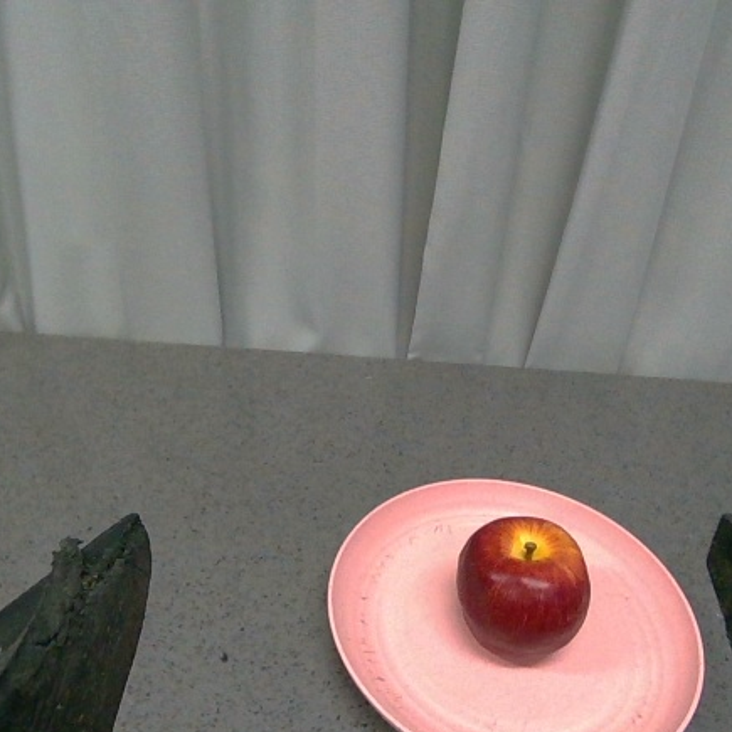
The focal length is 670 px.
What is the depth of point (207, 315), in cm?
70.8
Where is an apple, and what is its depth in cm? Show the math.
Pixel: (520, 576)
Endpoints: (523, 515), (523, 662)
Size in the image = 662 - 515 = 147 px
True size ≈ 8.4 cm
Depth = focal length * true size / size in the image = 670 * 8.4 / 147 = 38.3 cm
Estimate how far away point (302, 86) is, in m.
0.578
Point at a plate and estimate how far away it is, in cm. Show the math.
Pixel: (576, 719)
Endpoints: (342, 547), (688, 720)
Size in the image = sqrt((688 - 342)^2 + (720 - 547)^2) = 387 px
True size ≈ 22.0 cm
Depth = focal length * true size / size in the image = 670 * 22.0 / 387 = 38.1 cm
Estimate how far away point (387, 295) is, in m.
0.683
